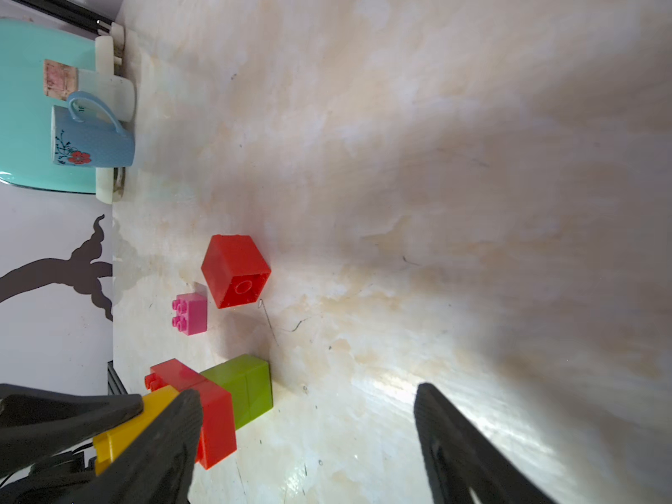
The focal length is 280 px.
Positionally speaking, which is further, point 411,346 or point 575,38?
point 411,346

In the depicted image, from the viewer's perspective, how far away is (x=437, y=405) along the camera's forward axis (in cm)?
8.7

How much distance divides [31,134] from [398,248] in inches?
24.23

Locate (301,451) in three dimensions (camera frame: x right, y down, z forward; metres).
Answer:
(-0.024, 0.122, 0.188)

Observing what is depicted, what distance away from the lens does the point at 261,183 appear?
208 millimetres

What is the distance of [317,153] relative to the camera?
17.0 centimetres

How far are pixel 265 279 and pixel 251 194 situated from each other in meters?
0.065

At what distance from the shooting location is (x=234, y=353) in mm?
241

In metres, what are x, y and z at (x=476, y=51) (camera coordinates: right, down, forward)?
(0.054, -0.073, 0.113)

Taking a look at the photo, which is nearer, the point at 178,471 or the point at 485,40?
the point at 178,471

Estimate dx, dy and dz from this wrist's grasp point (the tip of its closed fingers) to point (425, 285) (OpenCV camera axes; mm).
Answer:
(48, -34, 34)

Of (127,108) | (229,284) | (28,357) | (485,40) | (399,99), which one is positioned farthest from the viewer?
(28,357)

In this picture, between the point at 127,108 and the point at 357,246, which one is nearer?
the point at 357,246

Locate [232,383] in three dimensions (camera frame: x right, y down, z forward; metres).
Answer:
(-0.068, 0.080, 0.181)

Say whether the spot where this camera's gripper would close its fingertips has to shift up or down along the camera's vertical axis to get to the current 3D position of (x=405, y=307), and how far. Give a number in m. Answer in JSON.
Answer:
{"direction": "up", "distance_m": 0.024}

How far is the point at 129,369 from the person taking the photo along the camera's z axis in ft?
1.643

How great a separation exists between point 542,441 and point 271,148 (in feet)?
0.650

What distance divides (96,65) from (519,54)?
0.636 meters

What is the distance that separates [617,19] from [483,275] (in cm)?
8.1

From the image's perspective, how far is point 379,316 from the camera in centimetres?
14.6

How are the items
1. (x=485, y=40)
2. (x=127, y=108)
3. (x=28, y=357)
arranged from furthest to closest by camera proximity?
(x=28, y=357), (x=127, y=108), (x=485, y=40)

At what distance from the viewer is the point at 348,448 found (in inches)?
6.36

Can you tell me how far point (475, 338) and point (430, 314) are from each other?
1.9 cm

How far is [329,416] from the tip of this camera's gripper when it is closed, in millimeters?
86

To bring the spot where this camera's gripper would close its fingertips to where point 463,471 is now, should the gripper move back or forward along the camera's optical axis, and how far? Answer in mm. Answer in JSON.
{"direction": "back", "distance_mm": 22}

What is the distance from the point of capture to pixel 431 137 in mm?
126

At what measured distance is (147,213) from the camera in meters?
0.407
